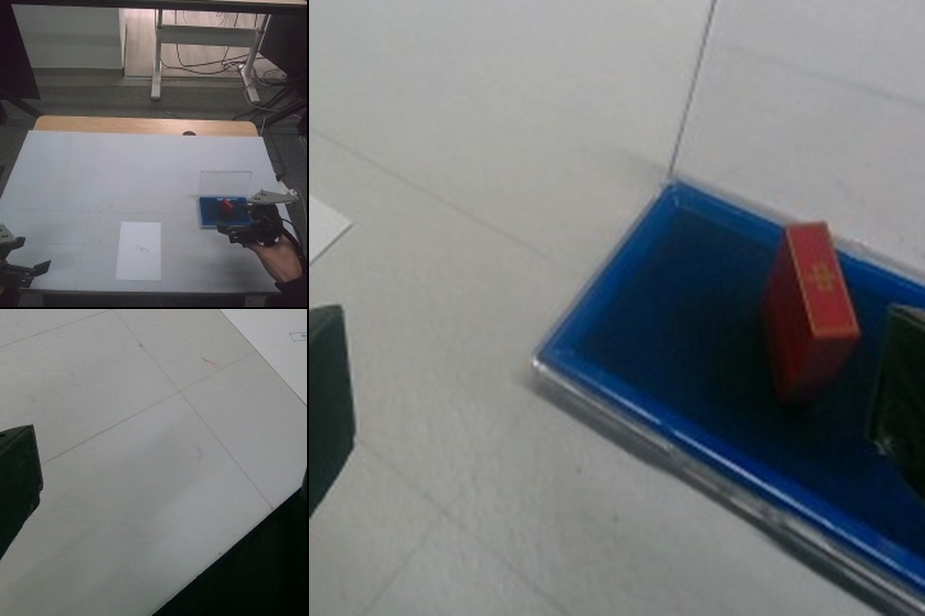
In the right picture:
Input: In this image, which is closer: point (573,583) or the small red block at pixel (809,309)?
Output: The small red block at pixel (809,309).
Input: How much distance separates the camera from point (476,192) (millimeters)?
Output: ~244 millimeters.
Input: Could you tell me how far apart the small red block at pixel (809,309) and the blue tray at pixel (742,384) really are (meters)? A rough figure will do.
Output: ~0.04 meters.
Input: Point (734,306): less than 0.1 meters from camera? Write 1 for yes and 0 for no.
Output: 0
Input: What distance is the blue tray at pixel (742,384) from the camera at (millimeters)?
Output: ~181 millimeters.
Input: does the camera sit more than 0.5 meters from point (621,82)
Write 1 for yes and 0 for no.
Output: 0
